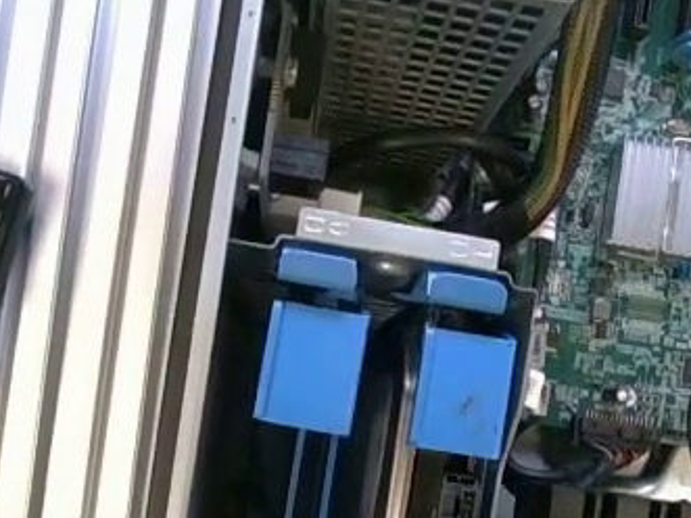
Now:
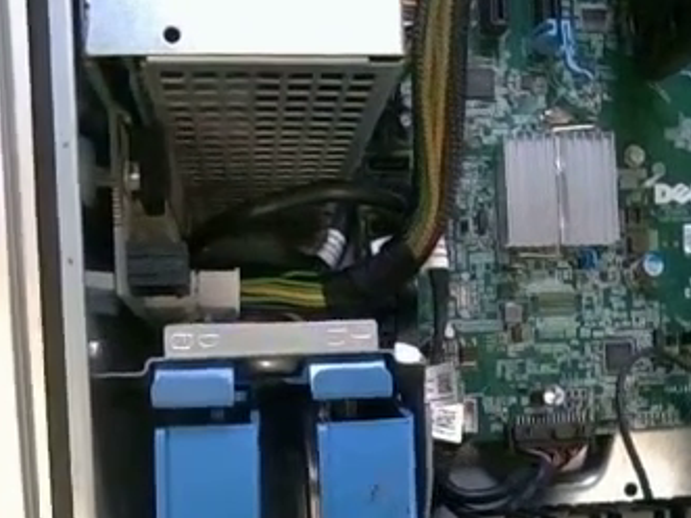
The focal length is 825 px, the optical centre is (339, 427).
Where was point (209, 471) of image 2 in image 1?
[317, 350]
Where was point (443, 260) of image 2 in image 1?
[550, 235]
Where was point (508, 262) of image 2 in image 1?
[605, 258]
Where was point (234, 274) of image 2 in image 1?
[357, 198]
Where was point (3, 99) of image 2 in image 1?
[154, 18]
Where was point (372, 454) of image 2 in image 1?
[472, 367]
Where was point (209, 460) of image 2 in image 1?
[319, 340]
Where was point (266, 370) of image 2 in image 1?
[384, 273]
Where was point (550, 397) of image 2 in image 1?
[622, 396]
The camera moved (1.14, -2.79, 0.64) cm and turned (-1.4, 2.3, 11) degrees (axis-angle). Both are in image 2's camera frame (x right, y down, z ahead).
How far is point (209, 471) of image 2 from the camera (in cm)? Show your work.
In image 1: (317, 350)
Lens distortion: small
With the camera's turn undone = (317, 350) rotated by (1.4, -2.3, -11) degrees = (268, 338)
Disparity in y = 338 - 471 = -133 px
Pixels from centre = 338 - 427 = -89 px
Depth = (focal length × move down - pixels from centre × move ahead) / disparity = (825 × (-2.79) - (-89) × 0.64) / (-133) = (-2301.75 - (-56.96)) / (-133) = -2244.79 / (-133) = 16.9 cm
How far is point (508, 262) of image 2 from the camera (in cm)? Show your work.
In image 1: (605, 258)
Lens distortion: small
With the camera's turn undone = (605, 258) rotated by (1.4, -2.3, -11) degrees = (532, 195)
Disparity in y = 195 - 262 = -67 px
Pixels from centre = 195 - 427 = -232 px
Depth = (focal length × move down - pixels from centre × move ahead) / disparity = (825 × (-2.79) - (-232) × 0.64) / (-67) = (-2301.75 - (-148.48)) / (-67) = -2153.27 / (-67) = 32.1 cm
